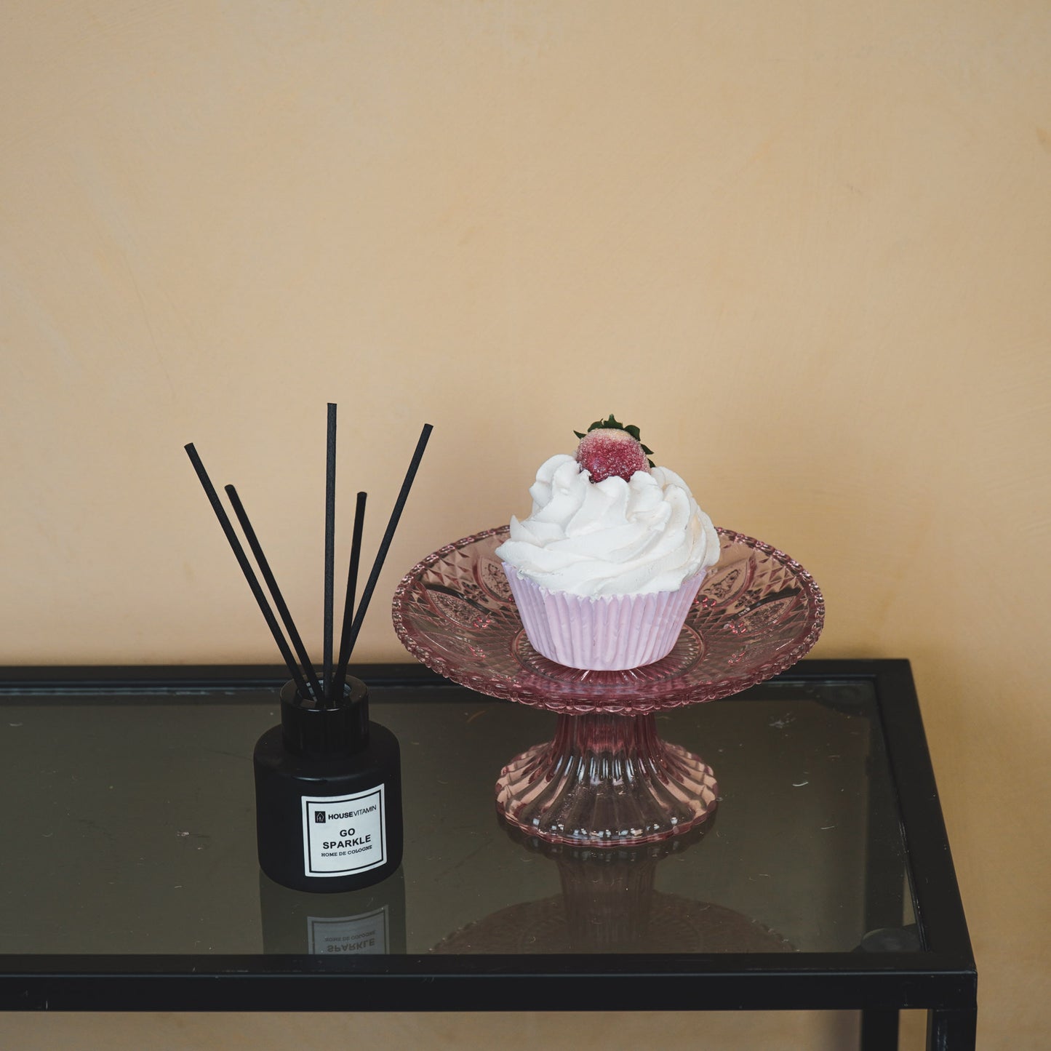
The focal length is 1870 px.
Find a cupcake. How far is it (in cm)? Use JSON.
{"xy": [607, 554], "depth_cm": 84.8}
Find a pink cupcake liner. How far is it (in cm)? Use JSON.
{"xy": [601, 623], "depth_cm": 86.4}
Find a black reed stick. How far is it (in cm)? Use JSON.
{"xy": [329, 550], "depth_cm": 84.3}
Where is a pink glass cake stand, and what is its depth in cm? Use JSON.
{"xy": [607, 705], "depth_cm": 83.2}
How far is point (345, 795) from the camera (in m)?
0.827
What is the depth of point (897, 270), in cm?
98.5
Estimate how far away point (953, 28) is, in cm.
95.2
